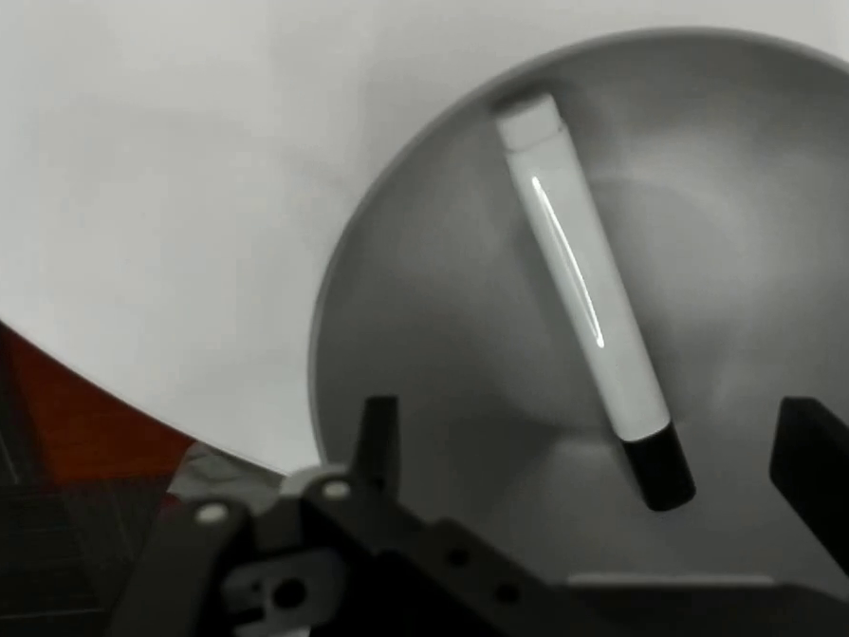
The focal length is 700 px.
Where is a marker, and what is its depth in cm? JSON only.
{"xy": [544, 162], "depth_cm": 15.7}
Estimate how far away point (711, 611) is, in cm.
9.0
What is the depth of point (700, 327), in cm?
23.3
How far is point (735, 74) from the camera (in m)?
0.17
